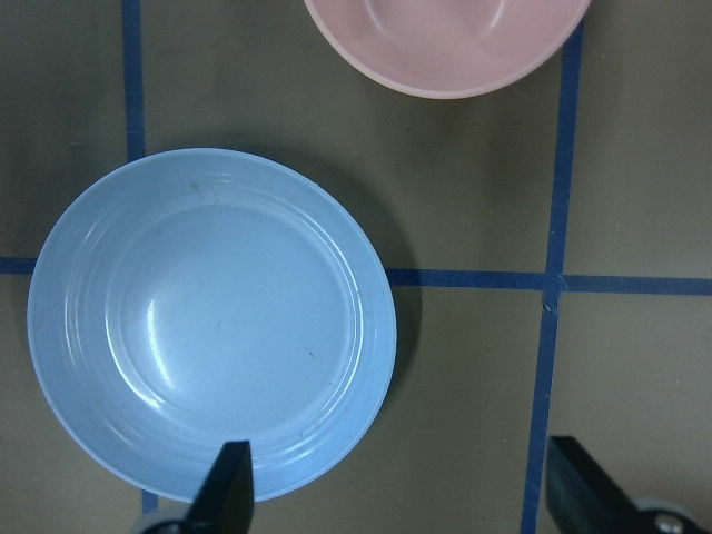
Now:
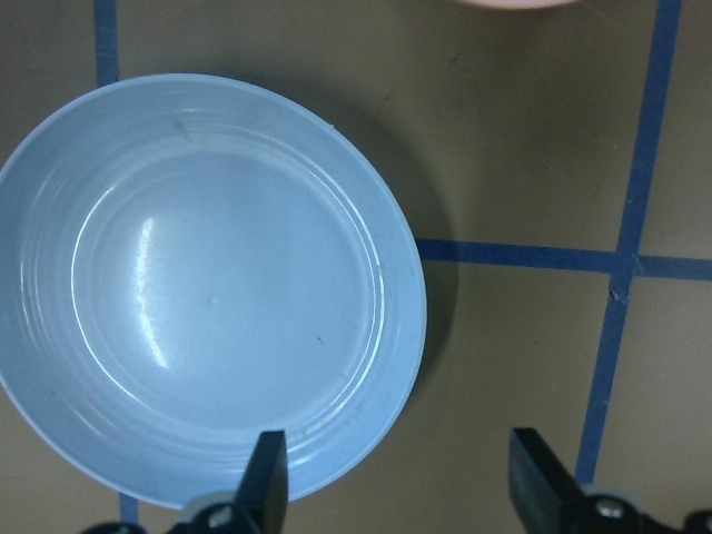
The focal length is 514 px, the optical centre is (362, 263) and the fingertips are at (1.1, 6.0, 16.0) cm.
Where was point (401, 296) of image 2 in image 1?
[376, 315]
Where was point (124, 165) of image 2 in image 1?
[150, 217]
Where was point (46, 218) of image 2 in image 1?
[85, 263]
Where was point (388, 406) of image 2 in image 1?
[369, 407]
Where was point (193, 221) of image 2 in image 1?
[206, 261]
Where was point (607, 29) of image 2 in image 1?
[525, 103]
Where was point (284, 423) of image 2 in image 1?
[283, 427]
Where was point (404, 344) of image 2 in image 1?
[380, 354]
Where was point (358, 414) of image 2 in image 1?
[345, 415]
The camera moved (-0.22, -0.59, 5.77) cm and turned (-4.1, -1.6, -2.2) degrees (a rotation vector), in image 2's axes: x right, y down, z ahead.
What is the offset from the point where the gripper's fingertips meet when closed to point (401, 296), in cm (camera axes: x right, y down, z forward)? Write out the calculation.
Same point in image 1: (376, 315)
Lens distortion: small
With the camera's turn undone = (376, 315) rotated by (4.1, 1.6, 2.2) degrees = (389, 279)
Disparity in y = 279 - 296 = -17 px
Pixels from centre = 279 - 263 = 16 px
Depth = (focal length * move down - pixels from centre * move ahead) / disparity = (514 * (-0.59) - 16 * 5.77) / (-17) = (-303.26 - 92.32) / (-17) = -395.58 / (-17) = 23.3 cm
Right of the camera = (x - centre x) * depth / focal length = (401 - 362) * 23.3 / 514 = 1.8 cm
Down from the camera = (y - centre y) * depth / focal length = (296 - 263) * 23.3 / 514 = 1.5 cm
Offset = (right, down, depth) - fingertips = (1.8, 1.5, 23.3) - (1.1, 6.0, 16.0) = (0.7, -4.5, 7.3) cm
Between the fingers? no
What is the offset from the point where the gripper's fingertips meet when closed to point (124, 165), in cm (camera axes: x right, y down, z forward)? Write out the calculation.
Same point in image 1: (150, 217)
Lens distortion: small
With the camera's turn undone = (150, 217) rotated by (4.1, 1.6, 2.2) degrees = (167, 172)
Disparity in x = 167 - 124 = 43 px
Pixels from centre = 167 - 362 = -195 px
Depth = (focal length * move right - pixels from centre * move ahead) / disparity = (514 * (-0.22) - (-195) * 5.77) / 43 = (-113.08 - (-1125.15)) / 43 = 1012.07 / 43 = 23.5 cm
Right of the camera = (x - centre x) * depth / focal length = (124 - 362) * 23.5 / 514 = -10.9 cm
Down from the camera = (y - centre y) * depth / focal length = (165 - 263) * 23.5 / 514 = -4.5 cm
Offset = (right, down, depth) - fingertips = (-10.9, -4.5, 23.5) - (1.1, 6.0, 16.0) = (-12.0, -10.5, 7.5) cm
Between the fingers? no
